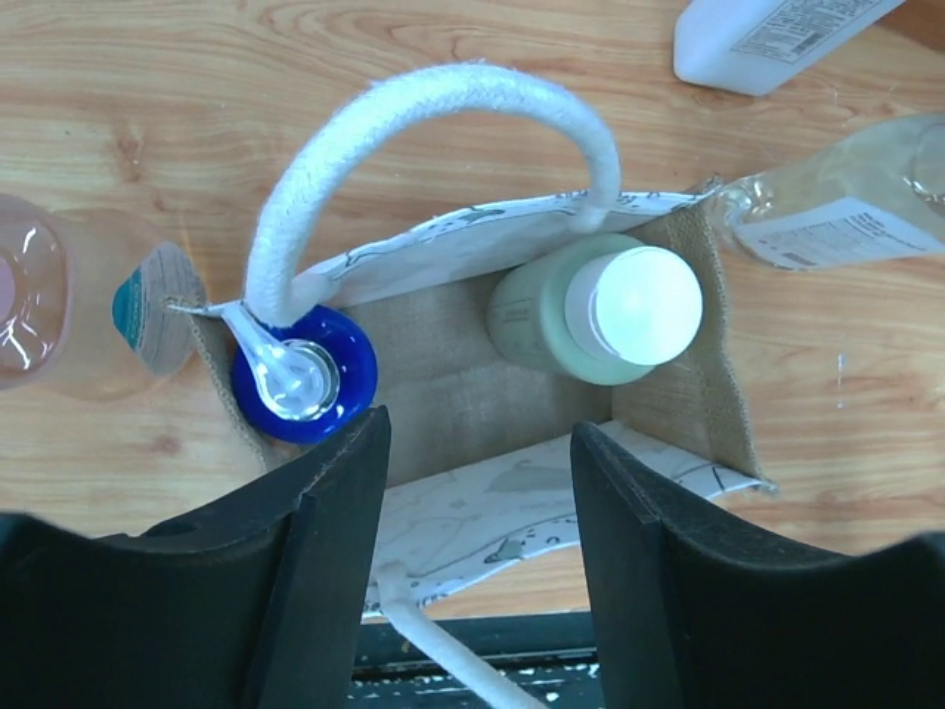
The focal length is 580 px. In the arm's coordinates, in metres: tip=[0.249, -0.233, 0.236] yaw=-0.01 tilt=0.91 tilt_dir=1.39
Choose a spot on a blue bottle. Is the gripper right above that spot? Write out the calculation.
Blue bottle: at (303, 377)
Where the gripper would land: (409, 394)
Offset right in the picture ≈ -0.049 m
Offset up in the picture ≈ 0.013 m
Picture right, in the arm's axes = (cos(yaw), sin(yaw)) = (cos(-0.01), sin(-0.01)) = (1.000, -0.010)
Picture up, in the arm's axes = (-sin(yaw), cos(yaw)) = (0.010, 1.000)
Move = offset right × picture right + offset up × picture up = -0.049 × (1.000, -0.010) + 0.013 × (0.010, 1.000) = (-0.049, 0.013) m
New position = tip + move = (0.249, -0.233) + (-0.049, 0.013) = (0.200, -0.220) m
Distance to move = √((-0.049)² + 0.013²) = 0.051 m
Lined up (within 0.02 m)? 0.051 ≥ 0.02, so no
